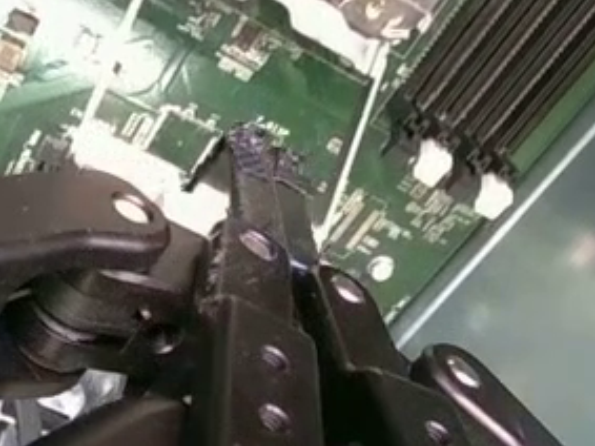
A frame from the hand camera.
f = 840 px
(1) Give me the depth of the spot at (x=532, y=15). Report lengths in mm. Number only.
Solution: 215
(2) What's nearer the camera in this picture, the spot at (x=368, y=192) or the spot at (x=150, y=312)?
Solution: spot at (x=150, y=312)
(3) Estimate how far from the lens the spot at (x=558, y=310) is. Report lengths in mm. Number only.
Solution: 213
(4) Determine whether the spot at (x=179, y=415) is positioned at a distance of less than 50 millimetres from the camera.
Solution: Nope
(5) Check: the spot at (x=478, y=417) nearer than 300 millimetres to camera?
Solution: Yep
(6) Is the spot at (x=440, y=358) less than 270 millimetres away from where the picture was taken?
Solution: Yep
